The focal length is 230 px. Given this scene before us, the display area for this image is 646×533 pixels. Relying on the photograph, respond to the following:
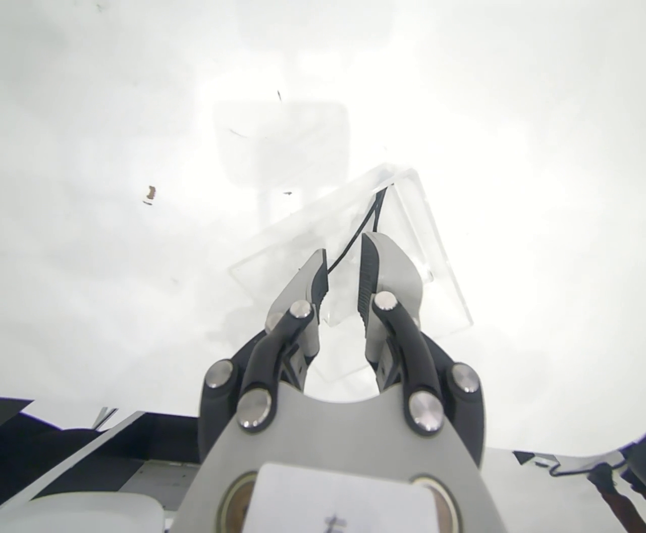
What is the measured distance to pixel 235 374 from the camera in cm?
6.9

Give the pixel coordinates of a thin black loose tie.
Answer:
(366, 219)

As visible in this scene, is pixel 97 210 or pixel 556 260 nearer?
pixel 97 210

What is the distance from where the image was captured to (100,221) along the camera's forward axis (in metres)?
0.131

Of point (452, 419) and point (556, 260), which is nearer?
point (452, 419)

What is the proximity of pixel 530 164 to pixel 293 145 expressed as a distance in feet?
0.441

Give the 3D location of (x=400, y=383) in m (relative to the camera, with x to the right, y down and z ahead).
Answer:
(0.017, 0.039, 0.066)

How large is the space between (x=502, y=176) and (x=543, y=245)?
0.198ft

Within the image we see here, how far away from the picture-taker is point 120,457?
0.366 m

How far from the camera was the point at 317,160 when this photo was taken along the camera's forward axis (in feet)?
0.403

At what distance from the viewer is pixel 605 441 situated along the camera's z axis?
0.262m

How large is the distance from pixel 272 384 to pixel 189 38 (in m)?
0.146

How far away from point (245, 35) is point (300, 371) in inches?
5.64

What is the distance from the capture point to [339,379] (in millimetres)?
195

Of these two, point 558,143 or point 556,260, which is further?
point 556,260

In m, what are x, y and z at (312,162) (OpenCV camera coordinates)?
(-0.017, -0.048, 0.123)

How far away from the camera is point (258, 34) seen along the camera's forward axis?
10.1 centimetres

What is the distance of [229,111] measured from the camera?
112 mm
